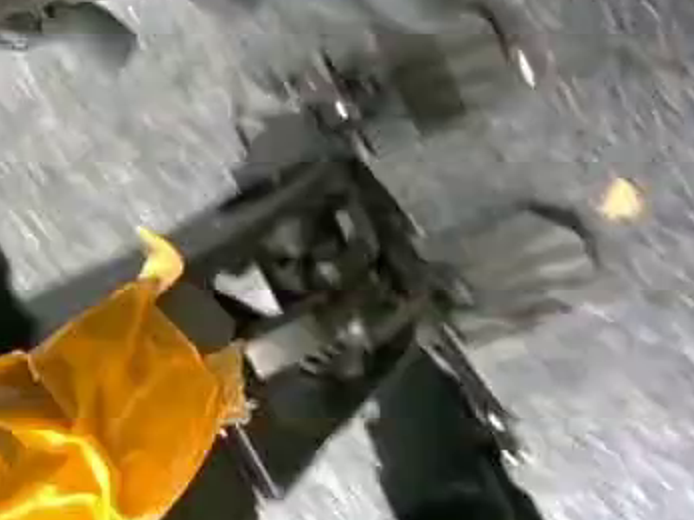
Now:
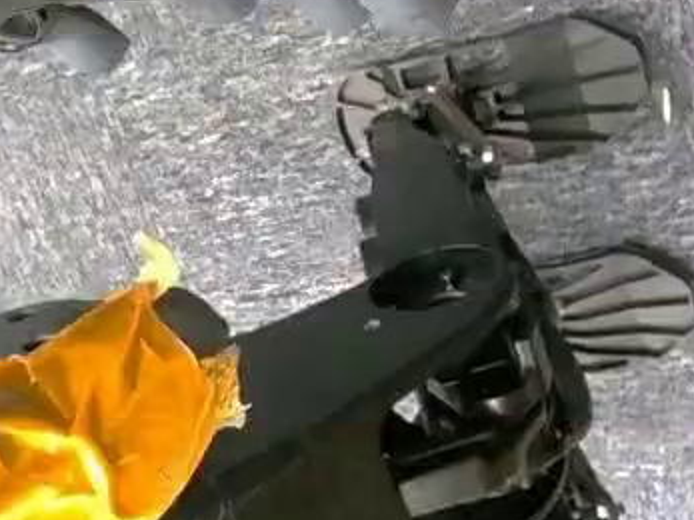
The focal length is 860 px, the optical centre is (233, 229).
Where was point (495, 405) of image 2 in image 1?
[327, 272]
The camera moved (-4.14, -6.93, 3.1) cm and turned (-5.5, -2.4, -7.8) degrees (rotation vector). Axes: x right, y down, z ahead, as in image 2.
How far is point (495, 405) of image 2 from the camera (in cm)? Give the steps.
Match in image 1: (327, 272)
Lens distortion: small
Corrected for the turn = (327, 272) rotated by (5.5, 2.4, 7.8) degrees = (362, 205)
Disparity in y = 205 - 405 = -200 px
Pixels from centre = 205 - 229 = -24 px
Depth = (focal length * move down - pixels from centre * move ahead) / disparity = (860 * (-6.93) - (-24) * 3.1) / (-200) = (-5959.8 - (-74.4)) / (-200) = -5885.4 / (-200) = 29.4 cm
